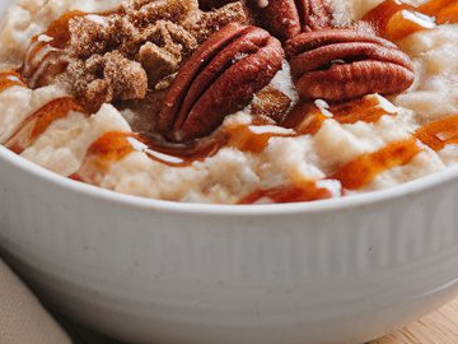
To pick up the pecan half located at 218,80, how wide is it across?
1.6 cm
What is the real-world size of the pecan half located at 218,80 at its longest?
3.1 cm
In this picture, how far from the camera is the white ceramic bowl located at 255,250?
54.0 cm
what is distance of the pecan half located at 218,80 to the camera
57.7 cm
